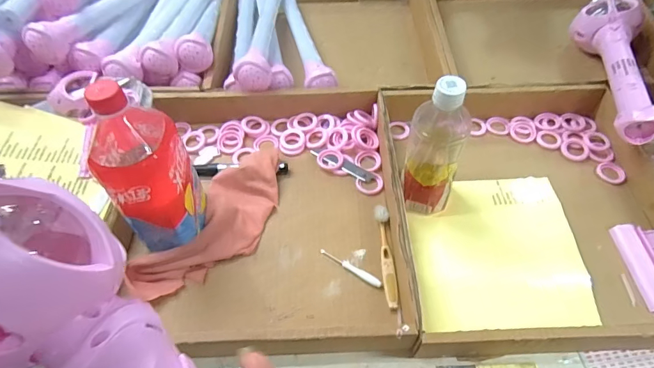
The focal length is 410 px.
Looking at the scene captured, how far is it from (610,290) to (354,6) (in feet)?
2.223

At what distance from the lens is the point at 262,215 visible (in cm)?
53.2

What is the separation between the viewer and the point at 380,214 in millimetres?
517

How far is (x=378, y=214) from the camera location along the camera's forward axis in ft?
1.699

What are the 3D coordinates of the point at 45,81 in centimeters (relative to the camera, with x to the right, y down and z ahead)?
(-43.1, -15.5, 64.6)

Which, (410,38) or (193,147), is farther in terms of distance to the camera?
(410,38)

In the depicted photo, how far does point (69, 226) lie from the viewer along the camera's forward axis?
0.639 ft

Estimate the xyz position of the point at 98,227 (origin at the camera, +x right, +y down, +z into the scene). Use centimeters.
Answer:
(-10.7, 2.1, 19.2)

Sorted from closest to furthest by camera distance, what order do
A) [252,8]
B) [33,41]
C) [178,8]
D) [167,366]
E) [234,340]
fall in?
[167,366] < [234,340] < [33,41] < [178,8] < [252,8]

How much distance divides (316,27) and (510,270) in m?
0.565

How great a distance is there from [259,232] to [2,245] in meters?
0.369

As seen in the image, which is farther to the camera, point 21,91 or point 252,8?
point 252,8

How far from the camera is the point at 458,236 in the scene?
1.692ft

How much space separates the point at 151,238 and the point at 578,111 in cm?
64.8

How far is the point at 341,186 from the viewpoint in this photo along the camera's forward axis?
56.5cm

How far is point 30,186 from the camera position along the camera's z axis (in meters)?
0.181

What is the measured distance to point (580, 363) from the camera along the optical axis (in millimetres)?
419

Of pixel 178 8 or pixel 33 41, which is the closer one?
pixel 33 41

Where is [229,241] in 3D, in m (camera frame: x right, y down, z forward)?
(-0.121, 0.072, 0.502)

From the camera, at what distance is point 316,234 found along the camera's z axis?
0.523 m

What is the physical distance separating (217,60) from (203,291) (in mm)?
372

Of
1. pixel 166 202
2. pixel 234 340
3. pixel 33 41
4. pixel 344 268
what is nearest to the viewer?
pixel 234 340

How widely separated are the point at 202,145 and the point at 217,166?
0.062 m
